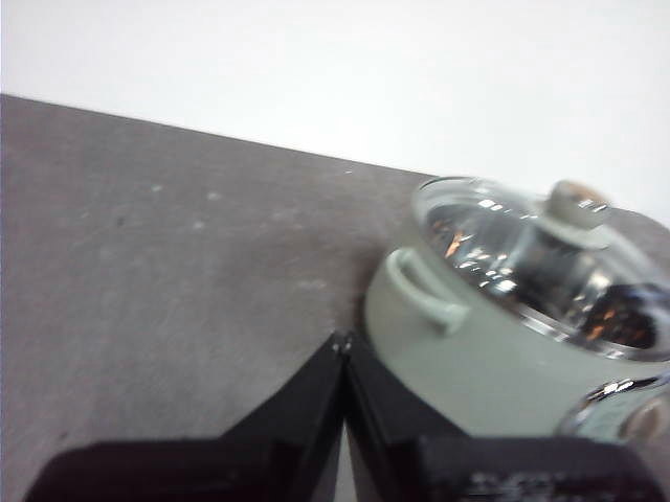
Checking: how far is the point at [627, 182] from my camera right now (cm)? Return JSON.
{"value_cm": 101.8}

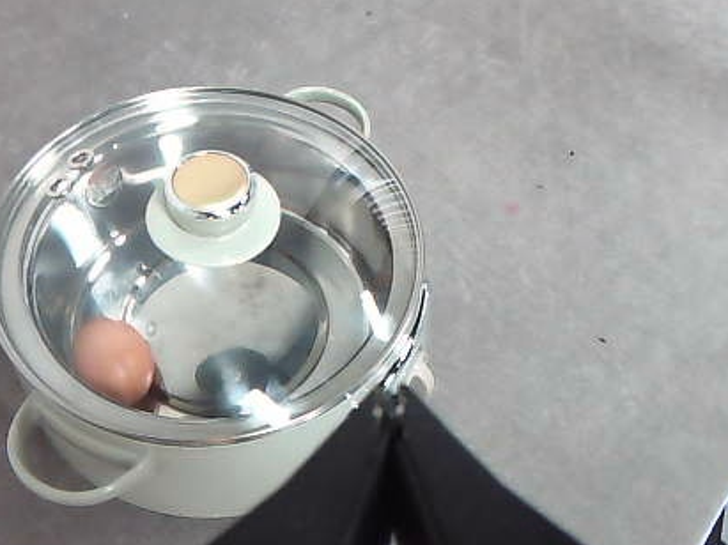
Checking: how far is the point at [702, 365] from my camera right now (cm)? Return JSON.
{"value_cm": 59.5}

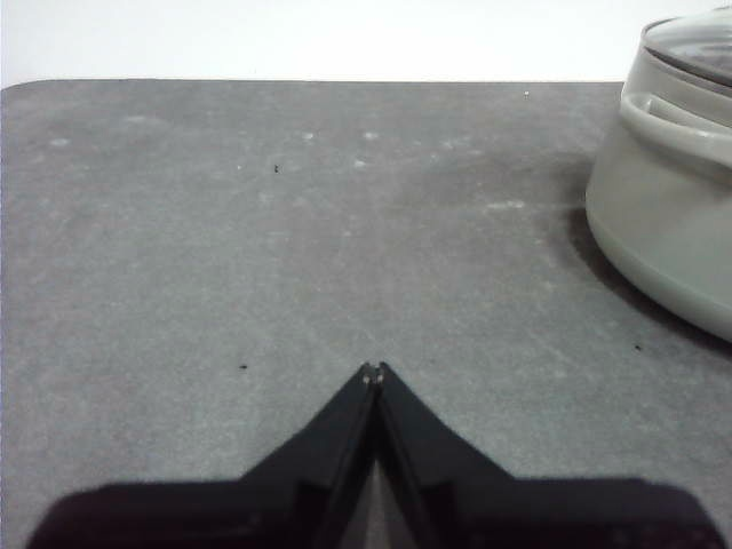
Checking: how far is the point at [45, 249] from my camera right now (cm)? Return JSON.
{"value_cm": 35.8}

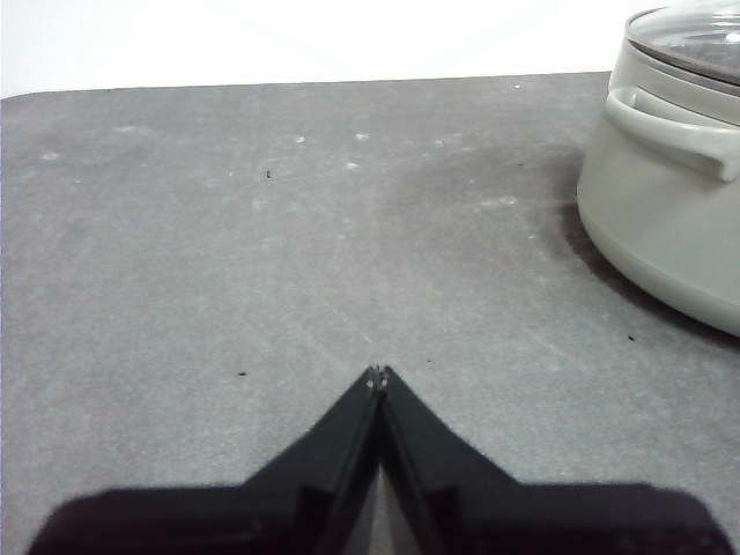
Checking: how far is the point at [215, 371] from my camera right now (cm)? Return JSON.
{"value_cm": 28.2}

